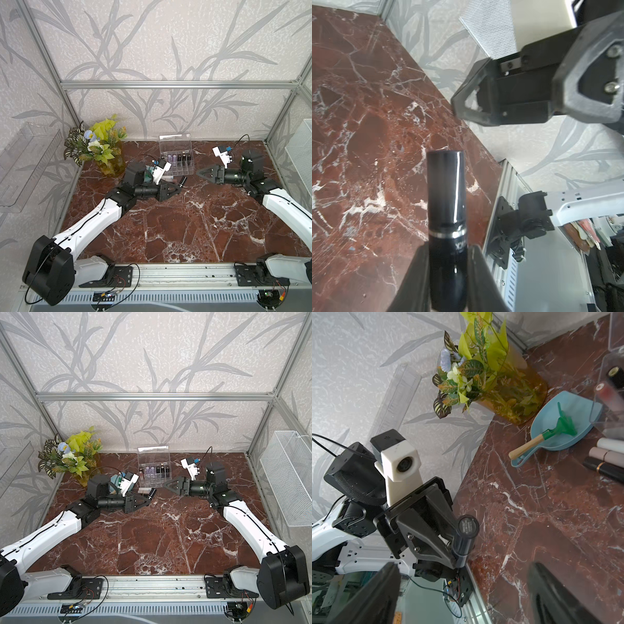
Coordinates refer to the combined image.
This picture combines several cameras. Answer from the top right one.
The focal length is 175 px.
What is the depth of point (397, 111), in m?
0.46
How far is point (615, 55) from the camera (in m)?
0.11
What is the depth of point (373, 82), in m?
0.46
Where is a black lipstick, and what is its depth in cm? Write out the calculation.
Pixel: (445, 205)
Edges: (428, 231), (467, 230)
Span in pixels = √((467 − 428)² + (231 − 230)²) = 39 px
Real span ≈ 1.8 cm
Distance = focal length × real span ÷ span in pixels = 175 × 1.8 ÷ 39 = 8.1 cm
